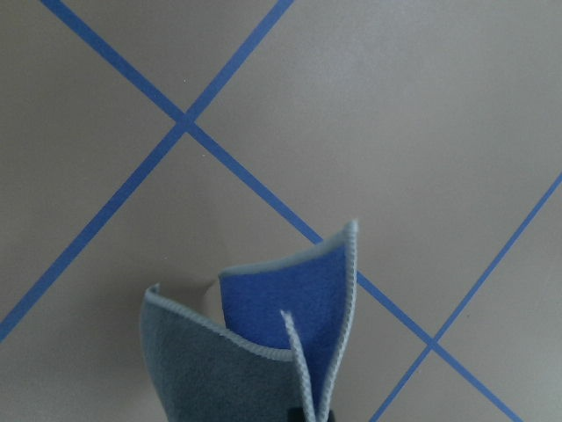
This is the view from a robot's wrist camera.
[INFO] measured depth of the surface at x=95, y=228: 33 centimeters
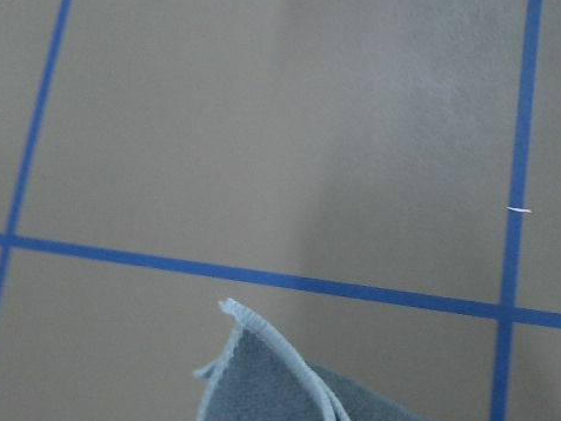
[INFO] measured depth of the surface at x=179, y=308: 43 centimeters
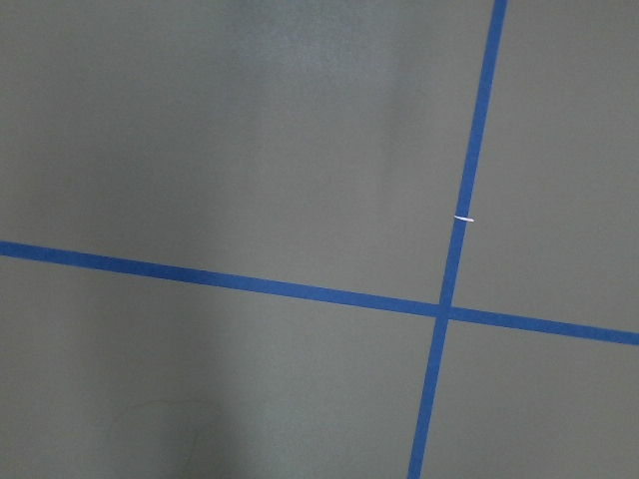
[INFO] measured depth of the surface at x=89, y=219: 32 centimeters
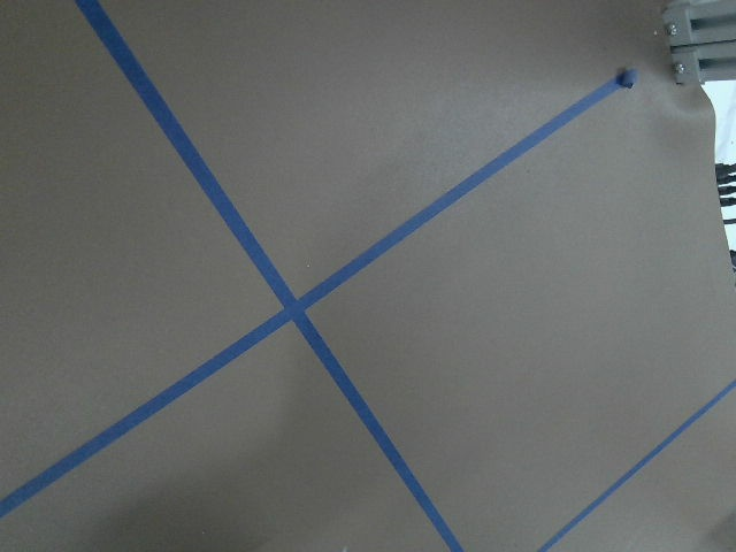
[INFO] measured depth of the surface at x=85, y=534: 36 centimeters
